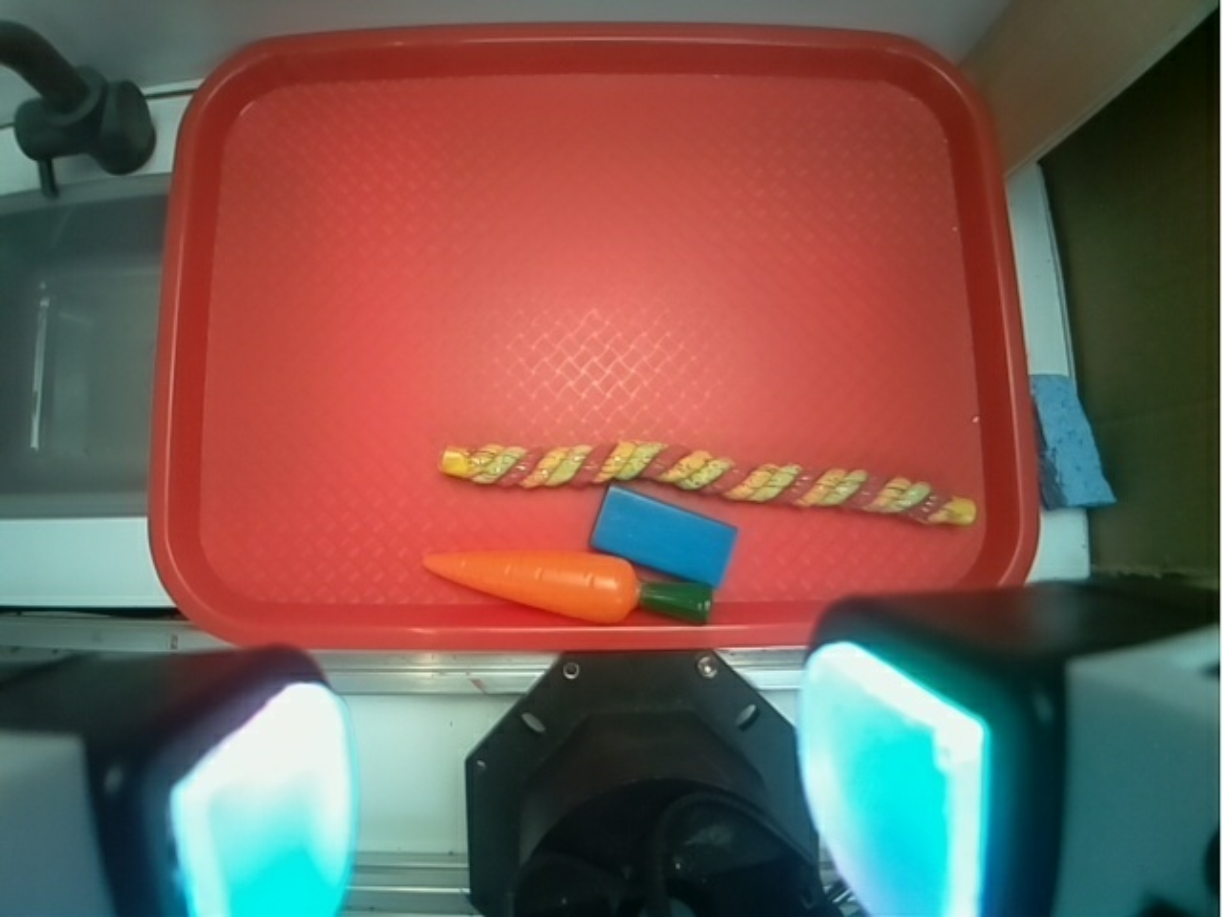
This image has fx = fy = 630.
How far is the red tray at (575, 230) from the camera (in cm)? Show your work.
Real size ≈ 41.7 cm
Opposite edges: (159, 338), (1022, 338)
Apparent size = 1022 - 159 = 863 px
Distance from the camera = focal length · real size / apparent size = 630 · 41.7 / 863 = 30.4 cm
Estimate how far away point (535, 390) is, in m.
0.303
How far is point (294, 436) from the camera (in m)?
0.300
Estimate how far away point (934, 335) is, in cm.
30.7
